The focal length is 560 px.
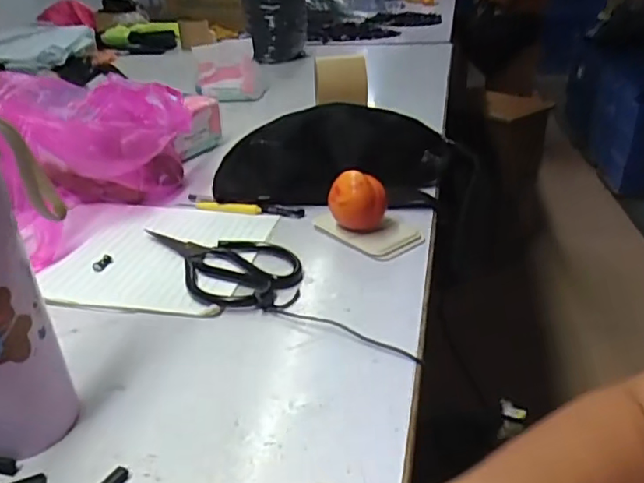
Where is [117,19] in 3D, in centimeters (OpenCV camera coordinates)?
(-59.1, -64.3, 163.0)

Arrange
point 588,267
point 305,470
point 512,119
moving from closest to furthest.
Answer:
1. point 305,470
2. point 512,119
3. point 588,267

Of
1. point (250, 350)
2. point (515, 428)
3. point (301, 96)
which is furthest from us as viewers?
point (301, 96)

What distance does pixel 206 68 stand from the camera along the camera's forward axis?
1.102 m

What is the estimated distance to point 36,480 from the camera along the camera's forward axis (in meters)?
0.323

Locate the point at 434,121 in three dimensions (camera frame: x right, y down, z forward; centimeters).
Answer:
(33.5, -35.7, 164.1)

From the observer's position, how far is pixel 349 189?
533mm

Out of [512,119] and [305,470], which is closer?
[305,470]

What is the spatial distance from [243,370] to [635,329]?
76.28 inches

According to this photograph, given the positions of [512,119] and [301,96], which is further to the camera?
[512,119]

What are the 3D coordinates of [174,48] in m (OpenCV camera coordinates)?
(-0.428, -0.558, 1.624)

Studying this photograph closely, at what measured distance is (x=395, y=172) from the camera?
641mm

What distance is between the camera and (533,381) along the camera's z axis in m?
1.980

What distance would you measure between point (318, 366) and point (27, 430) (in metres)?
0.189

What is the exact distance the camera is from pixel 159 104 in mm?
649

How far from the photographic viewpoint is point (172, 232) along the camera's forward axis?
2.007 feet

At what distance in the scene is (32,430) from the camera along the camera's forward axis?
13.93 inches

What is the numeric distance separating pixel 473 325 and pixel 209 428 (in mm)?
1755

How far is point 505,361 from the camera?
198.4 centimetres

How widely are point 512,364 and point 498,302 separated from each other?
22.4 centimetres

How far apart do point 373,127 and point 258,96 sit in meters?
0.529

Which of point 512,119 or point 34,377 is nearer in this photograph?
point 34,377

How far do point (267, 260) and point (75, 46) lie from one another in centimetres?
103.3
